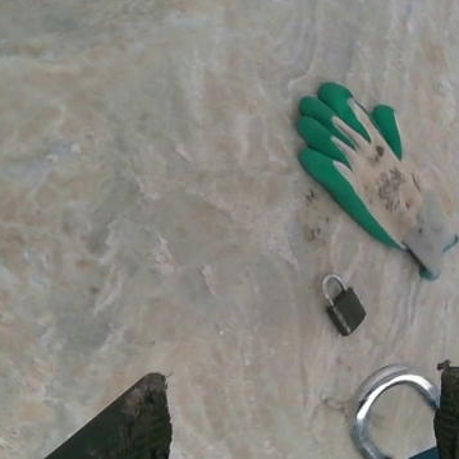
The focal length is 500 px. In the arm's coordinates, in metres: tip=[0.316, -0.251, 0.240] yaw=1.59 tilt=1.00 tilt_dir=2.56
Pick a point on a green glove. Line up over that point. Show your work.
Green glove: at (370, 179)
Going straight down, the gripper lands at: (15, 380)
Error right in the image ≈ 0.263 m
Error up in the image ≈ 0.173 m
Image right, in the arm's axes = (cos(yaw), sin(yaw)) = (cos(1.59), sin(1.59)) = (-0.019, 1.000)
Image up, in the arm's axes = (-sin(yaw), cos(yaw)) = (-1.000, -0.019)
Move = error right · image right + error up · image up = 0.263 · (-0.019, 1.000) + 0.173 · (-1.000, -0.019) = (-0.178, 0.260) m
Goal = tip + move = (0.316, -0.251) + (-0.178, 0.260) = (0.138, 0.009) m
Distance to move = √((-0.178)² + 0.260²) = 0.315 m
Lined up before moving (within 0.02 m)? 0.315 ≥ 0.02, so no
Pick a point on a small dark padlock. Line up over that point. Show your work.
Small dark padlock: at (343, 304)
Going straight down, the gripper lands at: (15, 380)
Error right in the image ≈ 0.235 m
Error up in the image ≈ 0.057 m
Image right, in the arm's axes = (cos(yaw), sin(yaw)) = (cos(1.59), sin(1.59)) = (-0.019, 1.000)
Image up, in the arm's axes = (-sin(yaw), cos(yaw)) = (-1.000, -0.019)
Move = error right · image right + error up · image up = 0.235 · (-0.019, 1.000) + 0.057 · (-1.000, -0.019) = (-0.061, 0.234) m
Goal = tip + move = (0.316, -0.251) + (-0.061, 0.234) = (0.255, -0.017) m
Distance to move = √((-0.061)² + 0.234²) = 0.242 m
Lined up before moving (within 0.02 m)? 0.242 ≥ 0.02, so no
